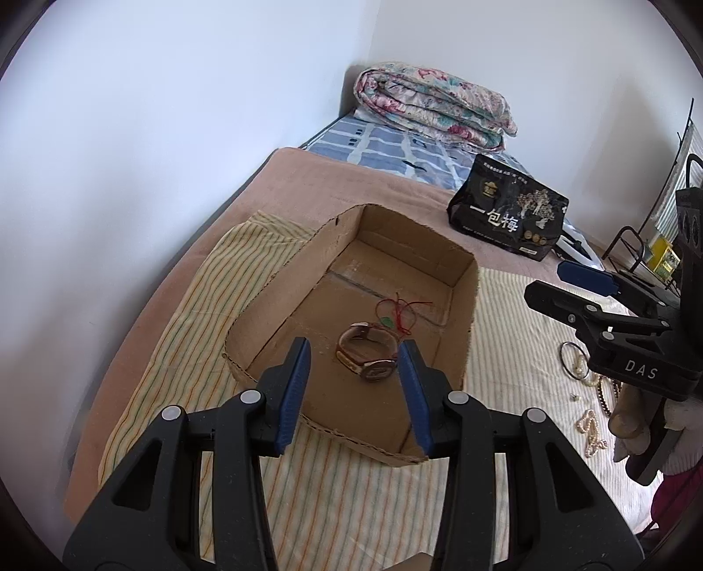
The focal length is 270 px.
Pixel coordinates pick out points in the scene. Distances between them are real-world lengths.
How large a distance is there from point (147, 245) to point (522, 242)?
0.61m

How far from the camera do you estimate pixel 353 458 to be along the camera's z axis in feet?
0.62

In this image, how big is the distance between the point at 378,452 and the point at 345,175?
1.646 feet

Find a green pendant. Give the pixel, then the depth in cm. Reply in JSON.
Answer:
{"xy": [396, 314], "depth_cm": 29.9}

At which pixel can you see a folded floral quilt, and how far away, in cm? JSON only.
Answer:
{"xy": [433, 103], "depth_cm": 94.1}

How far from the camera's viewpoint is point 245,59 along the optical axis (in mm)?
290

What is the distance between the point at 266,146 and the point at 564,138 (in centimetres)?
183.9

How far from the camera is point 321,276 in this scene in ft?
1.03

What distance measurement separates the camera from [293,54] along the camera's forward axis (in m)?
0.42

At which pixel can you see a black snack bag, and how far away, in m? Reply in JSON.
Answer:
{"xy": [510, 215], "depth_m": 0.439}

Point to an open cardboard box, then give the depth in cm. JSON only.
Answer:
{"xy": [457, 308], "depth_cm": 29.5}

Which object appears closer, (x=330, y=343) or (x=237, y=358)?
(x=237, y=358)

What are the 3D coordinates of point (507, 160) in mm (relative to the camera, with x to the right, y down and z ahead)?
(847, -635, 1206)

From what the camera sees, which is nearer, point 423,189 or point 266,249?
point 266,249

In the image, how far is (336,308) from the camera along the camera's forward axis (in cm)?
28.9

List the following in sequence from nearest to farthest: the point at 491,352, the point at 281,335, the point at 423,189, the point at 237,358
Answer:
the point at 237,358 → the point at 281,335 → the point at 491,352 → the point at 423,189

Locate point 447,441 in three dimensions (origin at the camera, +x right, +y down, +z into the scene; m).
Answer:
(0.026, 0.044, 0.060)

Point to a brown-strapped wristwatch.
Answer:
(367, 354)

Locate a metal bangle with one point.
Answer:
(574, 360)

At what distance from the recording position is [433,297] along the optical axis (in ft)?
1.08

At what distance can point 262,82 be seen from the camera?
0.37 m

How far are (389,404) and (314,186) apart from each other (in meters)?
0.40

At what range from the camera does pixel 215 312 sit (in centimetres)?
25.7
